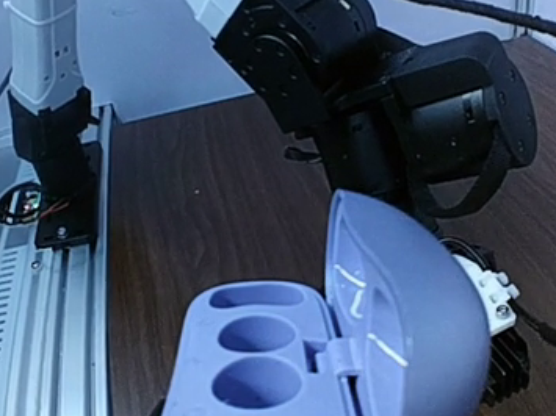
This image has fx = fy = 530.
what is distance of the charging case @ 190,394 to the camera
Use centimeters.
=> 7.4
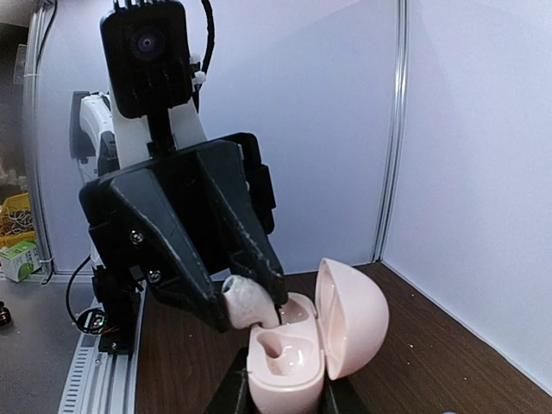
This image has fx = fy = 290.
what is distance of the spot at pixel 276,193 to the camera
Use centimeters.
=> 78.0
